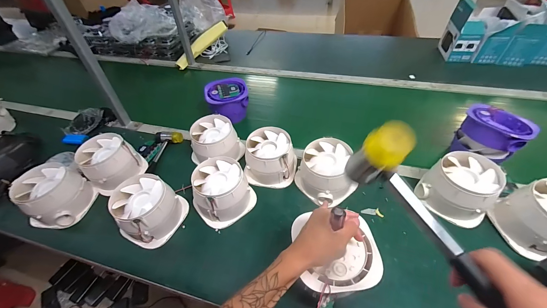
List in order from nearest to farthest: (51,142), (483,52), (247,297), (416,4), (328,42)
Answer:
(247,297)
(51,142)
(483,52)
(328,42)
(416,4)

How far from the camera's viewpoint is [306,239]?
35.3cm

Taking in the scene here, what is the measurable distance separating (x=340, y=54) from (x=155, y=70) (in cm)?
91.3

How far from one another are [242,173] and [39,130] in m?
0.68

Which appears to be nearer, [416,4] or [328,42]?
[328,42]

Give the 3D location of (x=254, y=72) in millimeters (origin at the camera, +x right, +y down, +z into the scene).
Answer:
(-79, -329, 975)

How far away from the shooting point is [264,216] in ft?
1.82

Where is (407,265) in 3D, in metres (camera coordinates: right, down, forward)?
(0.261, 0.219, 0.473)

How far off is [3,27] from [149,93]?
1132mm

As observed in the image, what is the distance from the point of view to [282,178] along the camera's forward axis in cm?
60.8

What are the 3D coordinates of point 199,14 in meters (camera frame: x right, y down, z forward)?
(-0.346, -0.649, 1.121)

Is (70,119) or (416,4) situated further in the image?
(416,4)

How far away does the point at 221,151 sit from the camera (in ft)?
2.03

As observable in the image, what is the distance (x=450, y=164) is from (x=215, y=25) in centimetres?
109.2

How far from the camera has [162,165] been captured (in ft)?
2.18

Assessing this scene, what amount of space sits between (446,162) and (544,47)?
75.6 cm

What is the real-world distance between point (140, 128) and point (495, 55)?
130.5 cm

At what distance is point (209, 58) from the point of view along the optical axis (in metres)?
1.07

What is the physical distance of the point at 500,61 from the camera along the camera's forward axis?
926 millimetres

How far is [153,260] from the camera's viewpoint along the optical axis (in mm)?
502

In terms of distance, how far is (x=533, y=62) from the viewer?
0.91 m

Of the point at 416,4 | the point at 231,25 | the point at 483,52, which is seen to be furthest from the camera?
the point at 231,25

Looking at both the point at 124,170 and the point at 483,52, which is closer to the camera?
the point at 124,170
